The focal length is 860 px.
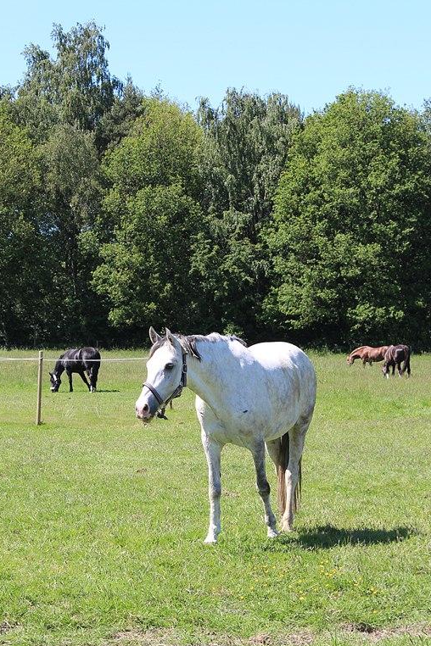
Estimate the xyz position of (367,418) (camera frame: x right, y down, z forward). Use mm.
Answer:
(3799, 2382, 21470)

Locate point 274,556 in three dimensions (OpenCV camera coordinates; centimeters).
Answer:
(57, 227, 833)

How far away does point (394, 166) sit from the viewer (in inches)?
2035

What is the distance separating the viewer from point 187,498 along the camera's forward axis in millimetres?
11298

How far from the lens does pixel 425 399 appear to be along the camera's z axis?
23843 millimetres

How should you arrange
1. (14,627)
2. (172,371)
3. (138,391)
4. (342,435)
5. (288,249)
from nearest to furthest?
(14,627), (172,371), (342,435), (138,391), (288,249)

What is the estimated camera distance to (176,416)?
21.4 metres

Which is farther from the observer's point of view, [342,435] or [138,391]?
[138,391]

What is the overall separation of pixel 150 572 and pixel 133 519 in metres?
2.34

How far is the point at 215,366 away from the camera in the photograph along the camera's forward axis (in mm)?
8696

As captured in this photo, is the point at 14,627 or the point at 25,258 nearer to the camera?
the point at 14,627

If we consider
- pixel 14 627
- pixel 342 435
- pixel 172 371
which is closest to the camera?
pixel 14 627

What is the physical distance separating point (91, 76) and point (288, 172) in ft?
54.4

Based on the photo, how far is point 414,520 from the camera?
399 inches

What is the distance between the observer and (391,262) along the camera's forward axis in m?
51.8

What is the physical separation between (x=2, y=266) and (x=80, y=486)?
43684 millimetres

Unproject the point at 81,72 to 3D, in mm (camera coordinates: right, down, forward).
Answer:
(-9431, -17580, 59972)

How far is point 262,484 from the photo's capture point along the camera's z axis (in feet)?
29.5

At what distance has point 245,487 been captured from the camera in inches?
480

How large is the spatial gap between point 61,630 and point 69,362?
23151 mm

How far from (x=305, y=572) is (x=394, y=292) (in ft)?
148

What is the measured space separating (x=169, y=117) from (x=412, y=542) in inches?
2028

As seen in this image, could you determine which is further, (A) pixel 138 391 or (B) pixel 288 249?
(B) pixel 288 249
